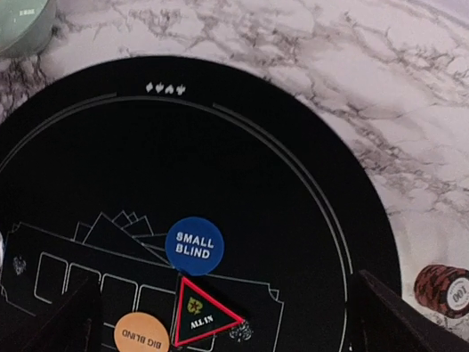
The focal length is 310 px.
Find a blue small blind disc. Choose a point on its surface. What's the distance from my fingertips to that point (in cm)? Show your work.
Where the fingertips would meet: at (226, 294), depth ≈ 9.4 cm
Blue small blind disc: at (195, 245), depth ≈ 23.9 cm
Ahead = object depth - fingertip depth = 23.9 - 9.4 = 14.5 cm
Right of the fingertips ≈ -2.4 cm
Down from the fingertips ≈ 3.5 cm
Distance = √(ahead² + right² + down²) = √(14.5² + (-2.4)² + 3.5²) = 15.1 cm
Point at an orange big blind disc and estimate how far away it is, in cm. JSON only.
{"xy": [141, 337], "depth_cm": 21.3}
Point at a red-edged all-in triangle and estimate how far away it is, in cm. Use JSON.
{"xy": [201, 315], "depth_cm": 21.8}
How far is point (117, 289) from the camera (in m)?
0.231
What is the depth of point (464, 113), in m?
0.264
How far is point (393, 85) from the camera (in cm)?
28.2
